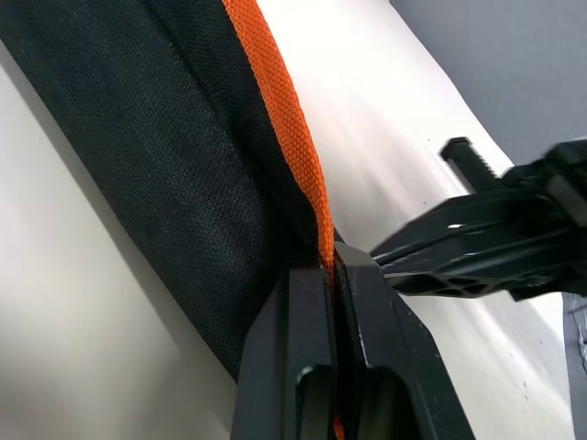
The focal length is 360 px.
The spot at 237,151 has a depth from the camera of 10.0cm.
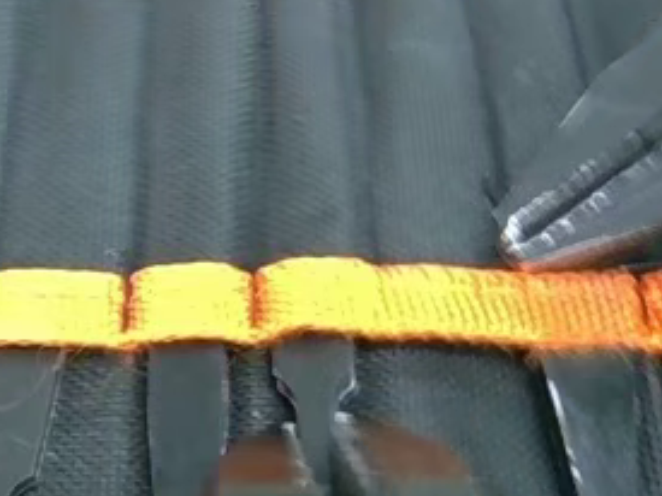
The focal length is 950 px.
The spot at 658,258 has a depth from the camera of 11.8cm.
